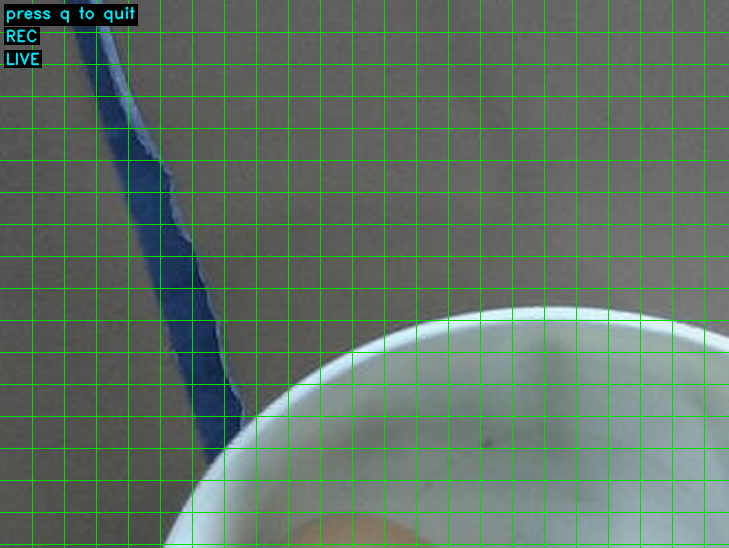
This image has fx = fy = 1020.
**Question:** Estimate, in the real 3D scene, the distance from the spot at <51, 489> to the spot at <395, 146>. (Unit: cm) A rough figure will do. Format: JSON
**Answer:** {"result_cm": 9}

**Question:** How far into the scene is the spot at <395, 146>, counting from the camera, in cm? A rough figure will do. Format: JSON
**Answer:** {"result_cm": 18}

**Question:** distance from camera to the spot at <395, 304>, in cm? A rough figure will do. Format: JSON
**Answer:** {"result_cm": 19}

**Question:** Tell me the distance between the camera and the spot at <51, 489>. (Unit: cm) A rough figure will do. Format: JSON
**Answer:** {"result_cm": 20}

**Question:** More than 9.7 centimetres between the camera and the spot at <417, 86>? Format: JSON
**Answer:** {"result": true}

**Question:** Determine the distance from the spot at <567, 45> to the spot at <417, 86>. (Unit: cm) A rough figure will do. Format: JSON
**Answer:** {"result_cm": 3}

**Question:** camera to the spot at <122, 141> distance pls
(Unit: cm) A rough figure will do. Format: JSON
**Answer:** {"result_cm": 19}

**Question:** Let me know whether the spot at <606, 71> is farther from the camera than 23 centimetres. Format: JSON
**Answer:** {"result": false}

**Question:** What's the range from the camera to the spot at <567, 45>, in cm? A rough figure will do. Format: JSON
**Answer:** {"result_cm": 17}

